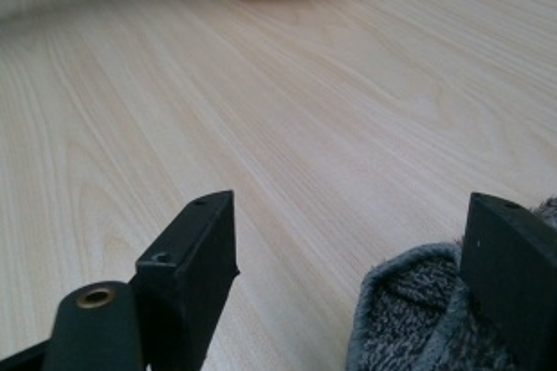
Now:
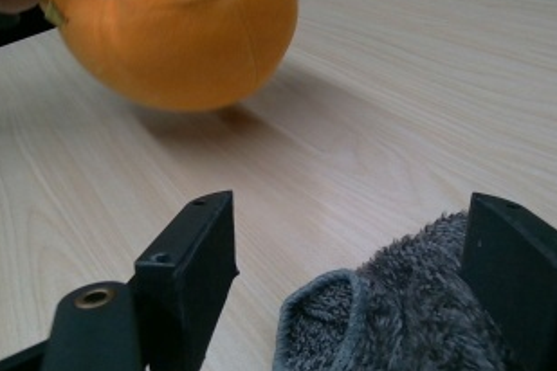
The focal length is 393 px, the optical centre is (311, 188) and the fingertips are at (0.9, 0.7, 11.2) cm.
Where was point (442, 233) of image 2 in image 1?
out of view
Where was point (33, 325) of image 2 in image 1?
[75, 269]
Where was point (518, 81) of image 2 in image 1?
out of view
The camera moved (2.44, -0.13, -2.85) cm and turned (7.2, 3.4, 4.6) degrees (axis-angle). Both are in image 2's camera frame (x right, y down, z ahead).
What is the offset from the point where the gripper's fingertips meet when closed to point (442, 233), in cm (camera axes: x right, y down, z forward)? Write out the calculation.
Match in image 1: out of view, so can't triangulate
Depth by eye ≈ 14.9 cm
Right of the camera = (x - centre x) × depth / focal length = (442 - 311) × 14.9 / 393 = 5.0 cm
Down from the camera = (y - centre y) × depth / focal length = (233 - 188) × 14.9 / 393 = 1.7 cm
From the fingertips = (right, down, depth) - fingertips = (5.0, 1.7, 14.9) - (0.9, 0.7, 11.2) = (4.1, 1.0, 3.7) cm
Between the fingers? no
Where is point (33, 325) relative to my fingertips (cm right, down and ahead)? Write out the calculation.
Match in image 1: (75, 269)
Lens distortion: small
Corrected for the turn = (75, 269) rotated by (-7.2, -3.4, -4.6) degrees = (42, 348)
Disparity in y = 348 - 325 = 23 px
Pixels from centre = 348 - 188 = 160 px
Depth = (focal length × move down - pixels from centre × move ahead) / disparity = (393 × (-0.13) - 160 × (-2.85)) / 23 = (-51.09 - (-456)) / 23 = 404.91 / 23 = 17.6 cm
Right of the camera ≈ -12.6 cm
Down from the camera ≈ 6.2 cm
From the fingertips = (right, down, depth) - fingertips = (-12.6, 6.2, 17.6) - (0.9, 0.7, 11.2) = (-13.5, 5.5, 6.4) cm
Between the fingers? no
